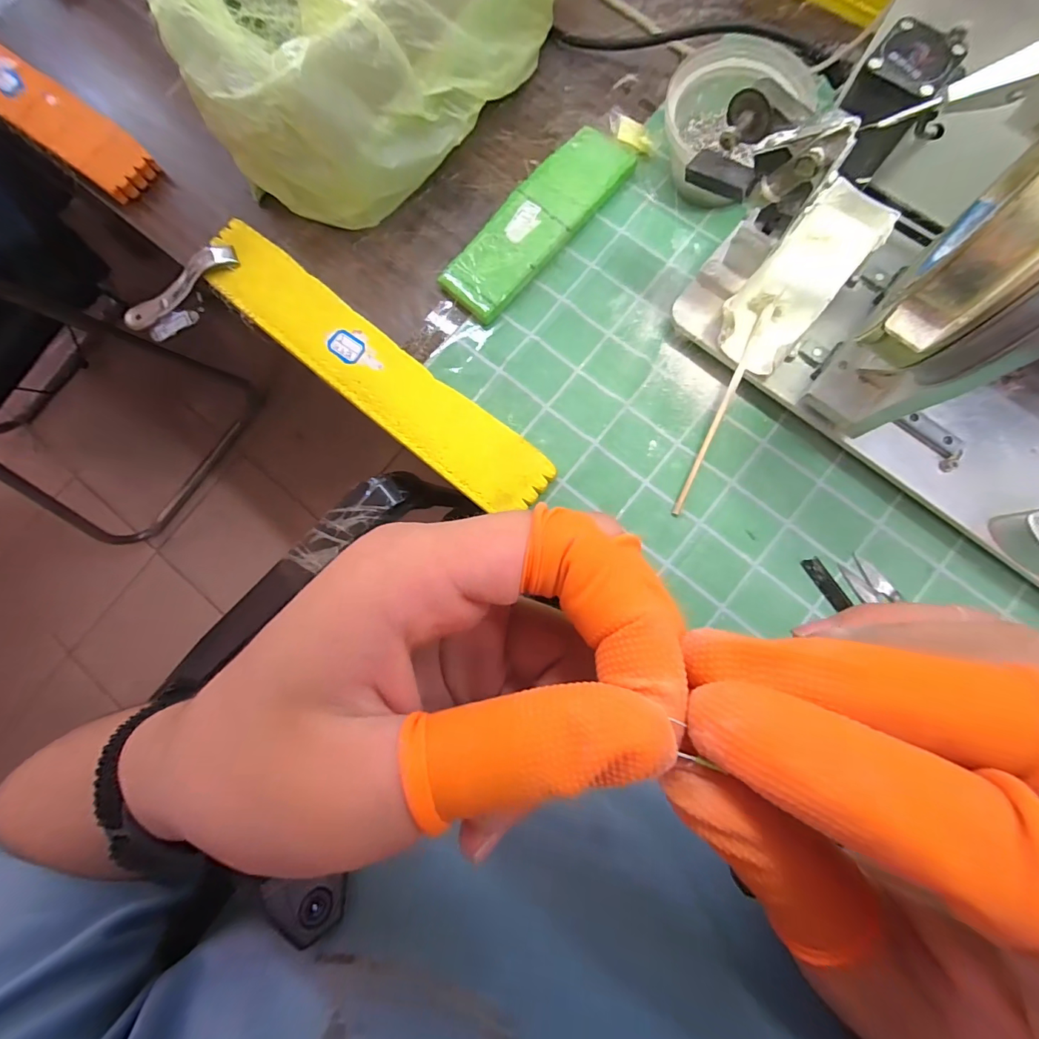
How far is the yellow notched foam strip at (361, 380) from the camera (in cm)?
34.7
